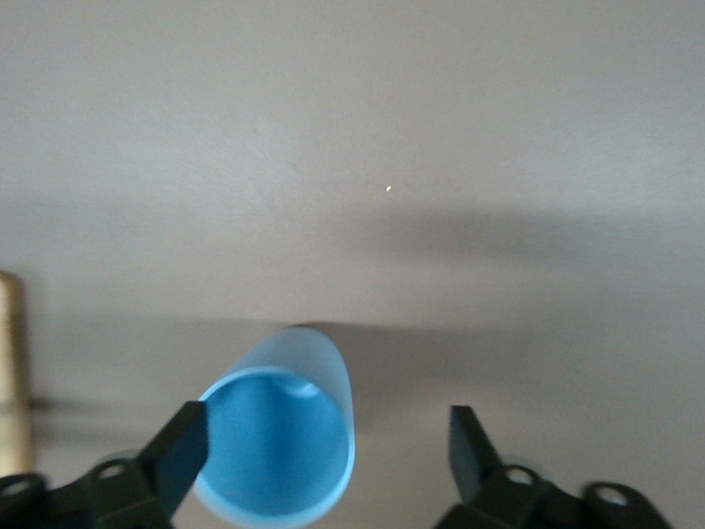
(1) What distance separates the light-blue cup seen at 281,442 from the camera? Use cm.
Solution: 24.3
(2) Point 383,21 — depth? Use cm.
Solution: 25.7
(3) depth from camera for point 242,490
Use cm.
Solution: 19.8
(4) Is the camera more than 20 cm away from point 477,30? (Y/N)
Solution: Y
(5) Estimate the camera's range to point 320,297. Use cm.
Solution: 28.3
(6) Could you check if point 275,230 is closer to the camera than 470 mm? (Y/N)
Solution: Y
